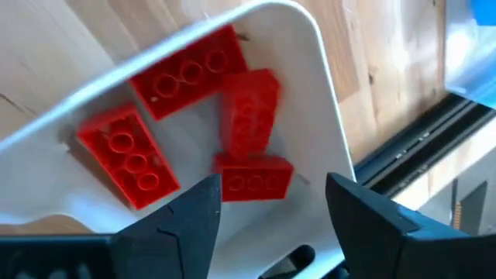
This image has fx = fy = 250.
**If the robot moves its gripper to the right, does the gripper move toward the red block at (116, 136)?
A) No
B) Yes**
A

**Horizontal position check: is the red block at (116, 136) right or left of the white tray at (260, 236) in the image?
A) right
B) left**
B

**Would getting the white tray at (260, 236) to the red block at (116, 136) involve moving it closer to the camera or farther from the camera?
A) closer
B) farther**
A

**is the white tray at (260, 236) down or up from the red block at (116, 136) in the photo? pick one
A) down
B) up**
A

